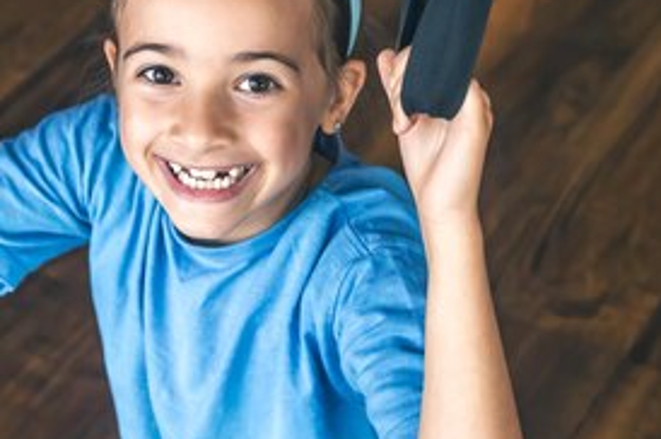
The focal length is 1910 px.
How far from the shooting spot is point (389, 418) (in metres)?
1.14

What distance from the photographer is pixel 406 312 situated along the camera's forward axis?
1184 millimetres

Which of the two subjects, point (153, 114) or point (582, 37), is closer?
point (153, 114)

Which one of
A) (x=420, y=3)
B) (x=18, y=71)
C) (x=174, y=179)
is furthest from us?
(x=18, y=71)

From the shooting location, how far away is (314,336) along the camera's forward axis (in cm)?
125

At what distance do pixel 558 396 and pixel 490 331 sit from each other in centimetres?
85

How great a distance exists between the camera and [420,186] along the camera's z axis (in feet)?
3.48

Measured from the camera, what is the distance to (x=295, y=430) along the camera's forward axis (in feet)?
4.19

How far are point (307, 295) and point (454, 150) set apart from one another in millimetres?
244

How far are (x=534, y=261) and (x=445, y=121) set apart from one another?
3.42 feet

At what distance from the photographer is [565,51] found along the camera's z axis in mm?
2399

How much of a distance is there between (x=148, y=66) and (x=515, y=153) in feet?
3.46

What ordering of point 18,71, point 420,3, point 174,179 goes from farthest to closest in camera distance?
point 18,71, point 174,179, point 420,3

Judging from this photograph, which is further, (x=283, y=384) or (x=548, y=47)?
(x=548, y=47)

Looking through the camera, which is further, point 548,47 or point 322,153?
point 548,47

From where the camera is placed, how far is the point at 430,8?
932 millimetres

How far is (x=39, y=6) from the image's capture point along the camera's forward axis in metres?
2.40

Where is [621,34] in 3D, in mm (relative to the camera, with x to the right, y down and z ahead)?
(363, -231, 2442)

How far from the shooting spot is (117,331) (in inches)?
52.9

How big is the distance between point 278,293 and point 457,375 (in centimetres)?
21

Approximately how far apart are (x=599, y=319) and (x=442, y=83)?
109cm

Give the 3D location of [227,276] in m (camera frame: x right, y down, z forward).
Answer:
(-0.07, 0.04, 1.27)

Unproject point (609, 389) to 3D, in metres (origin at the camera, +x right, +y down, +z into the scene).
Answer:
(0.28, 0.17, 1.93)
